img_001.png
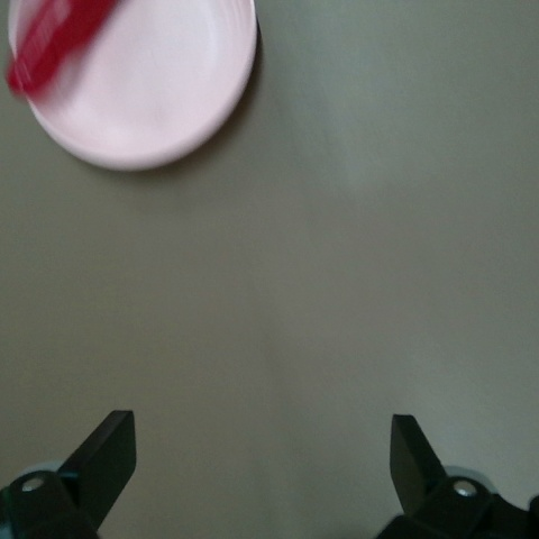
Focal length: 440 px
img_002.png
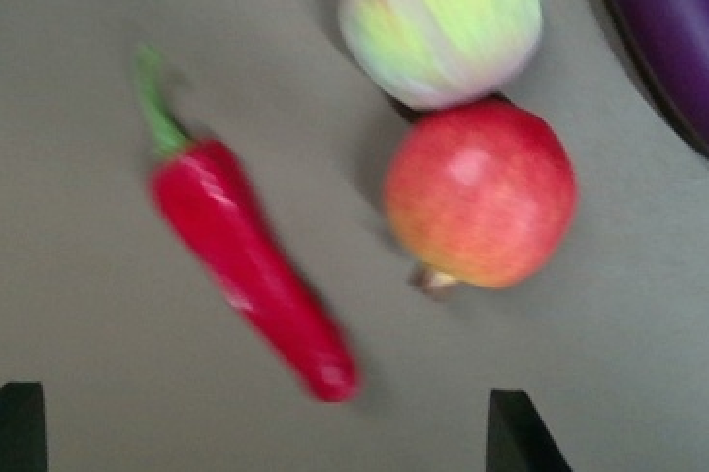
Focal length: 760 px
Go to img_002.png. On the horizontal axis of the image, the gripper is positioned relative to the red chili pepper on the right.
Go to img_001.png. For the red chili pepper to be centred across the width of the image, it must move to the right.
